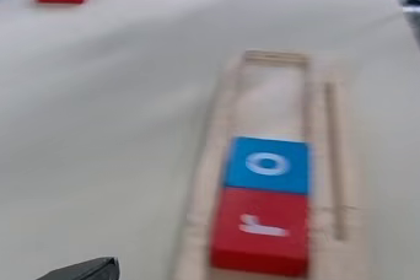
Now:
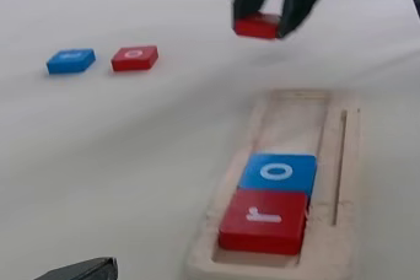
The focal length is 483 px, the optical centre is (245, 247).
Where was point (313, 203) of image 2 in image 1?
[313, 208]
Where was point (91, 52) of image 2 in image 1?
out of view
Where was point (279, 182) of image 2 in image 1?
[272, 179]
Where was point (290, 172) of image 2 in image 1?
[283, 166]
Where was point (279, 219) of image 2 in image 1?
[282, 232]
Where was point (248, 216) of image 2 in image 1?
[244, 227]
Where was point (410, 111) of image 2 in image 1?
[396, 88]
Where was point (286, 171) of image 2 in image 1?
[278, 164]
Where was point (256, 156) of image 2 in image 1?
[235, 140]
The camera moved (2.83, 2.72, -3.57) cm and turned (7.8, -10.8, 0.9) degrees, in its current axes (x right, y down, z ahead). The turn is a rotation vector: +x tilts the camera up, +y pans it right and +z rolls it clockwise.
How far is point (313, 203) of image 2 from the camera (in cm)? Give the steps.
In image 1: (313, 208)
Lens distortion: small
Without the rotation = (313, 208) rotated by (-7.8, 10.8, -0.9) degrees = (409, 272)
Disparity in x = 409 - 313 = 96 px
Pixels from centre = 409 - 245 = 164 px
Depth = (focal length * move right - pixels from centre * move ahead) / disparity = (483 * 2.83 - 164 * (-3.57)) / 96 = (1366.89 - (-585.48)) / 96 = 1952.37 / 96 = 20.3 cm
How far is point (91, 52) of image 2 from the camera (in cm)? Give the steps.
In image 1: out of view, so can't triangulate
Depth ≈ 39.1 cm
